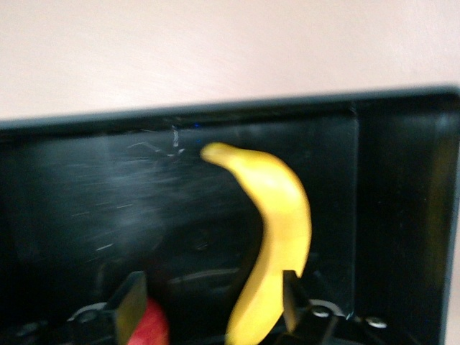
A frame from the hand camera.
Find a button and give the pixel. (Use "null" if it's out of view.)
null

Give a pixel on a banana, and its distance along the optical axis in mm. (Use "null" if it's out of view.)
(277, 231), 222 millimetres

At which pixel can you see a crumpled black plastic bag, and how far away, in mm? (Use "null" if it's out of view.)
null

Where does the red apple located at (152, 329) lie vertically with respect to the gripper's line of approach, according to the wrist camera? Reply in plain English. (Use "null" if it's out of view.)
That's 75 millimetres down, gripper frame.

